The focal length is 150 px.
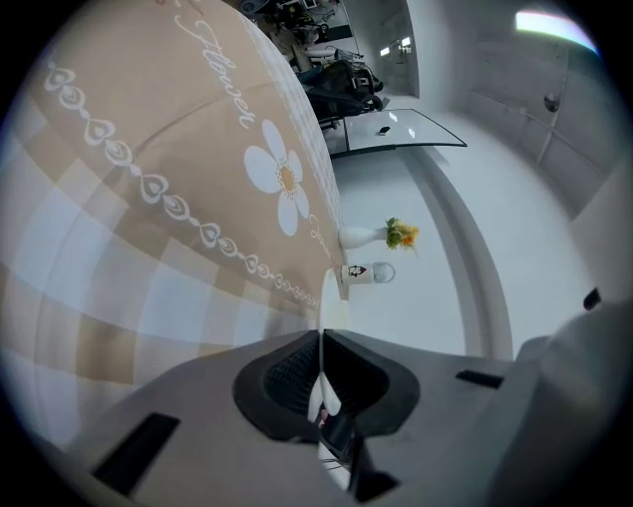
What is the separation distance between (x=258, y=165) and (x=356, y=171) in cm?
136.4

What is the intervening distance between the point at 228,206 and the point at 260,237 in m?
0.05

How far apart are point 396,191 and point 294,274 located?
3.727 ft

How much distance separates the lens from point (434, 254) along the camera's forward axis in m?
0.71

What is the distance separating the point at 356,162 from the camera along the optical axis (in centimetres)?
134.9

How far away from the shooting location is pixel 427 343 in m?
0.53

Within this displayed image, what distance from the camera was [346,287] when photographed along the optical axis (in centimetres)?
70.5

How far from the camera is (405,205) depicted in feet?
3.06

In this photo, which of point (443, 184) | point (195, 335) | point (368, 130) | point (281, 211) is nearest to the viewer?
point (195, 335)

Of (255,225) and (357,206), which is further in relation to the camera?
(357,206)

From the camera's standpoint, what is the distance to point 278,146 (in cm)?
20.4

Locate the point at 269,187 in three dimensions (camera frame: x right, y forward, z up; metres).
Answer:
(-0.060, 0.179, 0.084)

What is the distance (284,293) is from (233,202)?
125 mm

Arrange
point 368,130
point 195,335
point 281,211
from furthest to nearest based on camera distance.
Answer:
1. point 368,130
2. point 281,211
3. point 195,335

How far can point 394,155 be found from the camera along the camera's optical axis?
125.3 centimetres

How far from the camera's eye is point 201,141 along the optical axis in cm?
8.7

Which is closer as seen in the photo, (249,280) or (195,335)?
(195,335)

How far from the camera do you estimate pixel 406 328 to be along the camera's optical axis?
0.60 metres

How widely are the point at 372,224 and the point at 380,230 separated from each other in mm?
379

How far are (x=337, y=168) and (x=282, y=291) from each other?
151.9cm

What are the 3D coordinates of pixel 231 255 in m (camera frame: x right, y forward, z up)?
(-0.072, 0.119, -0.002)

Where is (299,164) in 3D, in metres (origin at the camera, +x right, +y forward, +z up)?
(-0.035, 0.282, 0.182)

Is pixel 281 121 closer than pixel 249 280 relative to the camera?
No
